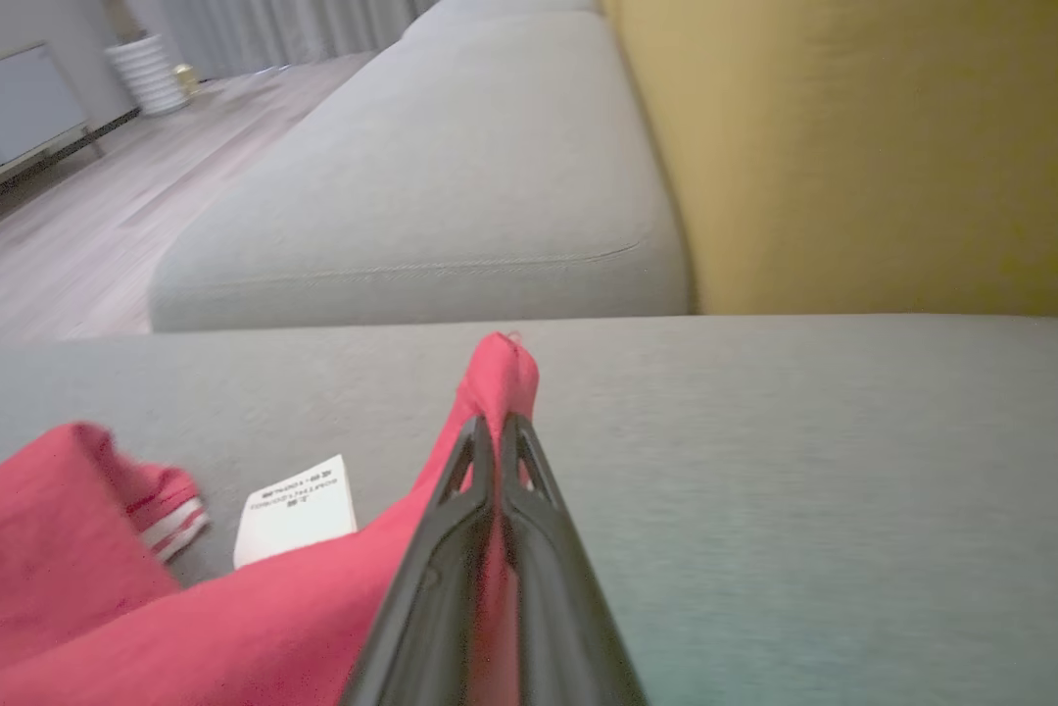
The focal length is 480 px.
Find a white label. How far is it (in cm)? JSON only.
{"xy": [299, 508], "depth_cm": 20.4}
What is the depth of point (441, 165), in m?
0.500
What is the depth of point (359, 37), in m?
3.033
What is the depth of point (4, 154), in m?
1.832
